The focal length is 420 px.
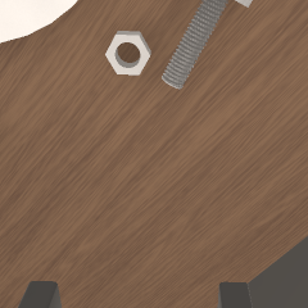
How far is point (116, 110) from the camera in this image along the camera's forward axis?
1.029 ft

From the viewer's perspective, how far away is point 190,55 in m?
0.269

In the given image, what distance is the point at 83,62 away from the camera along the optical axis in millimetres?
299

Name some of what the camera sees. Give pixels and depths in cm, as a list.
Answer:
- nut (122, 64): 28.9 cm
- bolt (205, 17): 25.8 cm

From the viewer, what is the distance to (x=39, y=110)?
1.036 ft

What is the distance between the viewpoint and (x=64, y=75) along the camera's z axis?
0.995 feet

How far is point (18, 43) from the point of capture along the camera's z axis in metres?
0.295
